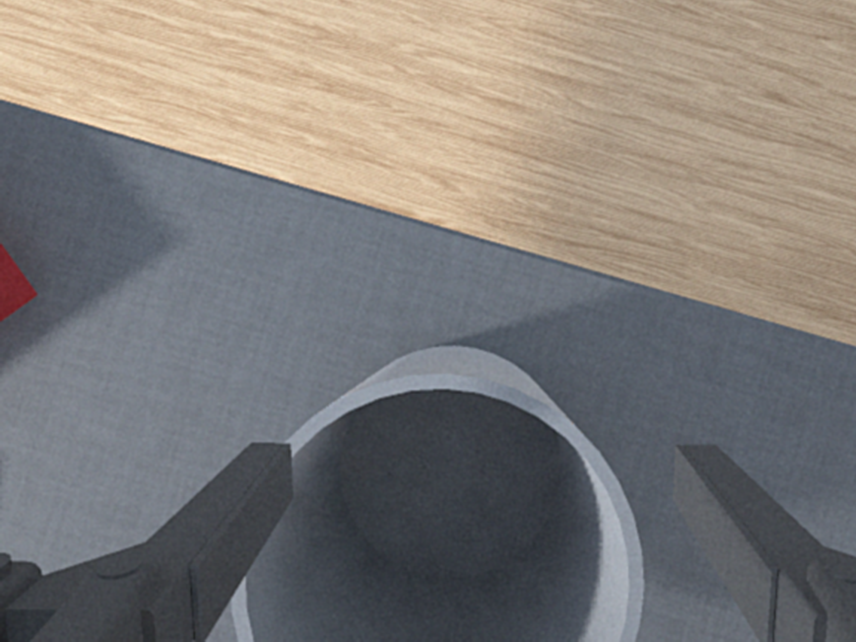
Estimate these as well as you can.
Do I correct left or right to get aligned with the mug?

Confirmed: left.

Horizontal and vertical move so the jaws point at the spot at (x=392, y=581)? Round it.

Slide 0.03 m to the left and 0.08 m down.

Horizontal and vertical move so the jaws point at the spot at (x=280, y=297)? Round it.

The move is 0.07 m to the left and 0.01 m up.

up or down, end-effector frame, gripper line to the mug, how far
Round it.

Jog 0.06 m down.

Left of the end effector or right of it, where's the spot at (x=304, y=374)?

I'd say left.

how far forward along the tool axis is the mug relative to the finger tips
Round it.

About 0.10 m, forward only.

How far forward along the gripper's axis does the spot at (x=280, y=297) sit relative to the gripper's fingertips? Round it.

Around 0.12 m forward.

